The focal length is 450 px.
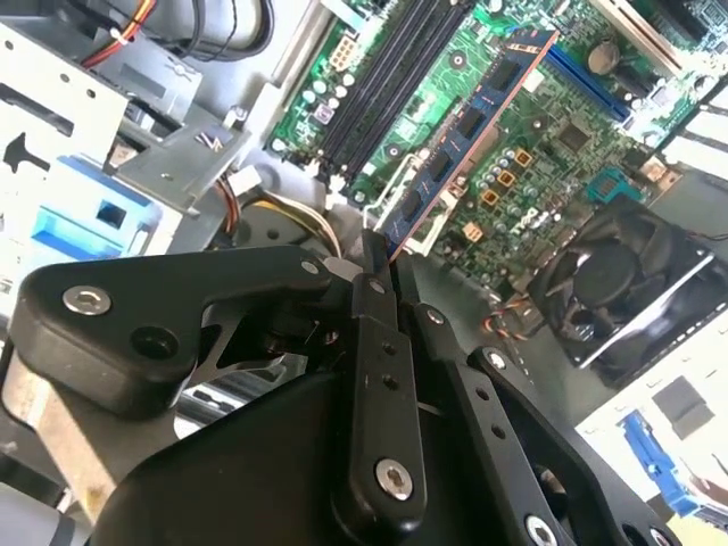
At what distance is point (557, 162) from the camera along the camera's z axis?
13.35 inches

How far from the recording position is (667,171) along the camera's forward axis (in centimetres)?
31.5

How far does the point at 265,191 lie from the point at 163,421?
0.297 m

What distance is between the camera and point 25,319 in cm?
6.4

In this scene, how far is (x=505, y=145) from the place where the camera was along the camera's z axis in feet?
1.088

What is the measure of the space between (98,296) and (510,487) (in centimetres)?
7.1

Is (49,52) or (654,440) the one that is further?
(654,440)

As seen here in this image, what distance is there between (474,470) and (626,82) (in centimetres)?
32.8

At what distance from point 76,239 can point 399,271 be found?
6.14 inches

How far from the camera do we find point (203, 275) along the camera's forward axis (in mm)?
88

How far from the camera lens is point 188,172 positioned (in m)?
0.235

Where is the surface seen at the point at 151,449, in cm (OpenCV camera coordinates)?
(-3.1, 2.6, 6.4)

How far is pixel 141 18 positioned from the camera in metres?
0.247

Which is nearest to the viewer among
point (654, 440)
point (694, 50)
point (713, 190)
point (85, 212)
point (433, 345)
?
point (433, 345)

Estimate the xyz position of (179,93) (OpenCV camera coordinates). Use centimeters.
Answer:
(-11.2, -10.8, 27.1)

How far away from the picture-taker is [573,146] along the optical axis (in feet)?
1.089

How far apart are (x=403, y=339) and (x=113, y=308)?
0.184 feet

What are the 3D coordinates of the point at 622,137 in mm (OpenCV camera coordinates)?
(193, -101, 331)

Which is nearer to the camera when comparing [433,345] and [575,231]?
[433,345]

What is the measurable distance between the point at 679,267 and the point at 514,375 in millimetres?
180

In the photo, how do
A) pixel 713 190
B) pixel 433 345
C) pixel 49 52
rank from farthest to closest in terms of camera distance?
pixel 713 190
pixel 49 52
pixel 433 345

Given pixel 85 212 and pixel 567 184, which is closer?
pixel 85 212

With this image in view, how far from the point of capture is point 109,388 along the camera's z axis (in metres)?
0.064
